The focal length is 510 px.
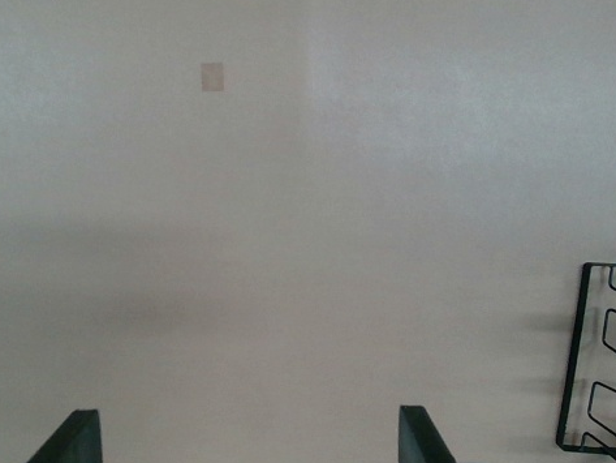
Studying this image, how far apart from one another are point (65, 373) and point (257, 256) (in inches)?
10.39

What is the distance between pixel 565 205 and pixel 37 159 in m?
0.594

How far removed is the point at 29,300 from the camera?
56.0 cm

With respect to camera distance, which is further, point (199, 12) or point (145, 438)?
point (145, 438)

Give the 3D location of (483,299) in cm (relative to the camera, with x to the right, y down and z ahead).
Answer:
(20.2, 7.8, 59.2)

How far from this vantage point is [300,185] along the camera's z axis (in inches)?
22.08

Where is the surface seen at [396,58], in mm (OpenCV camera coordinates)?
(95, -187, 547)

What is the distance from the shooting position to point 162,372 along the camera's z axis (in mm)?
581

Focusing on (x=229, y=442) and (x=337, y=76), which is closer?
(x=337, y=76)

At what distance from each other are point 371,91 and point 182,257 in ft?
0.911

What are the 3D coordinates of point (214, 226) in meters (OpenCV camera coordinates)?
(-0.105, -0.006, 0.561)

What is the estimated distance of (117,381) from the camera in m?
0.580

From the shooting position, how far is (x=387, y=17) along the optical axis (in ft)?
1.774

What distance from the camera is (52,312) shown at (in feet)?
1.850

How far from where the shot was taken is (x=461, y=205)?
0.575 meters

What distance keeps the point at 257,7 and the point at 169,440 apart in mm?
503

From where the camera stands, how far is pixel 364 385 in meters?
0.598

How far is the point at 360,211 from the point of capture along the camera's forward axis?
0.569 metres

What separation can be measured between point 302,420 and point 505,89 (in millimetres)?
442

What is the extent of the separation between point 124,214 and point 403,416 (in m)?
0.474

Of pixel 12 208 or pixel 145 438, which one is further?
pixel 145 438
